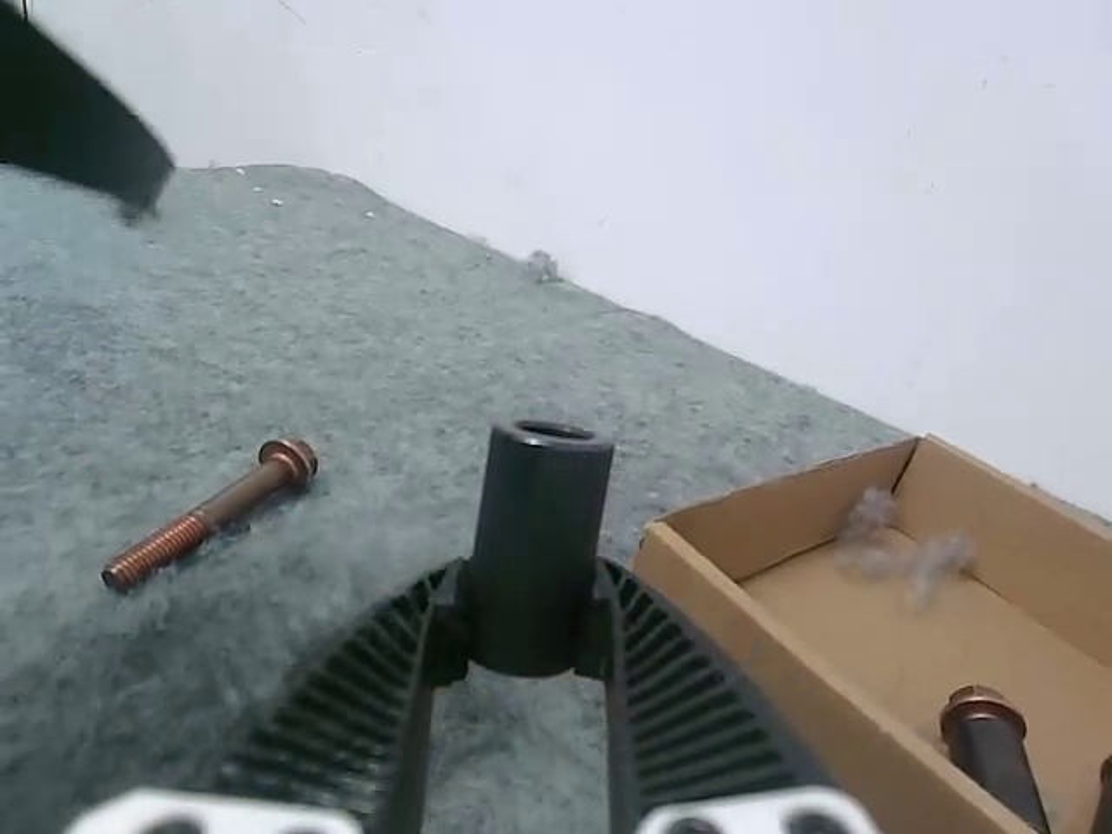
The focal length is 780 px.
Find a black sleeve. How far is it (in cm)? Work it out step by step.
Position in the image: (542, 523)
Edges: (474, 539), (596, 558)
Size in the image = sqrt((596 - 474)^2 + (558 - 539)^2) = 123 px
Real size: about 1.9 cm
Depth = focal length * real size / size in the image = 780 * 1.9 / 123 = 12.0 cm
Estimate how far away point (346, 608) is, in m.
0.21
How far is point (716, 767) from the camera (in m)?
0.08
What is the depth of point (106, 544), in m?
0.22
